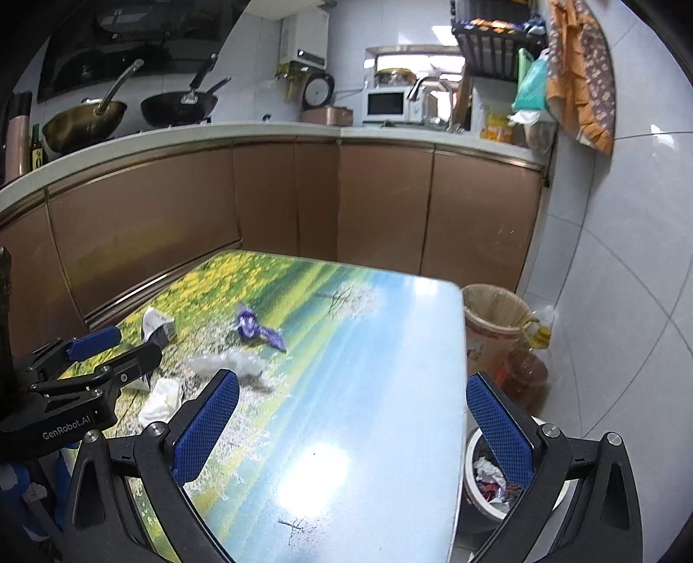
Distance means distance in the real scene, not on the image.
The distance separating point [450, 303] and point [265, 425] is roughly 356 mm.
Of the pair point [364, 248] and point [265, 425], the one farther out is point [364, 248].
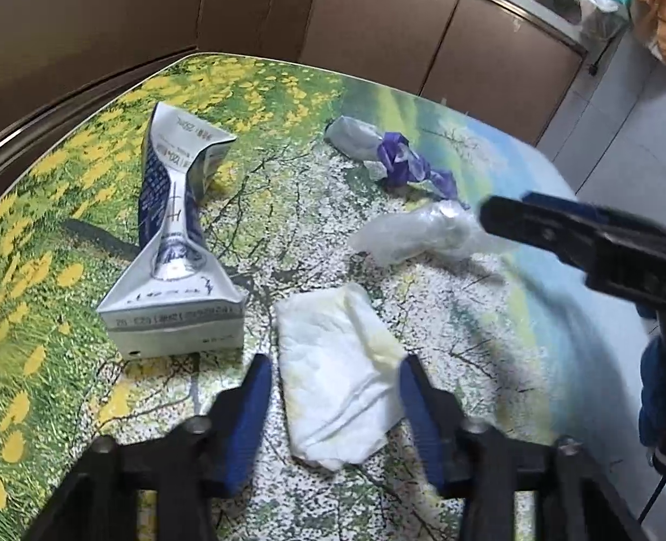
The distance separating point [450, 337] and point [229, 240] is roughly 127 mm.
Of the pair point [226, 88] and point [128, 295], the one farther out is point [226, 88].
